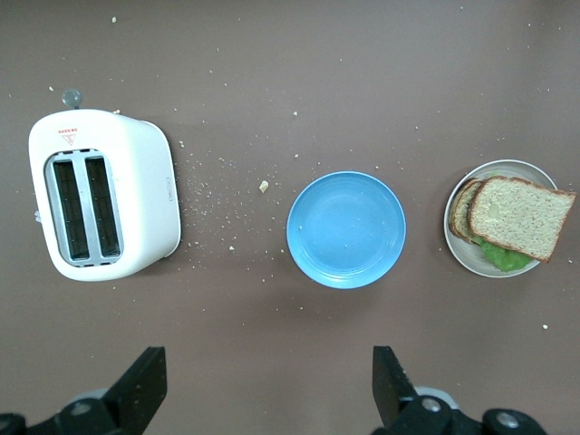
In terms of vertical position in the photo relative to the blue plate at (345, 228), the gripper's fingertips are further down.
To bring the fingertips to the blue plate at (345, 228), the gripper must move 3.9 in to the right, 0.4 in up and 17.2 in forward.
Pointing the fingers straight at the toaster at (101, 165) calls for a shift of 9.4 in to the left and 4.3 in up.
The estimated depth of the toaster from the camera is 17.8 in.
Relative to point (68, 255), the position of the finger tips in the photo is lower.
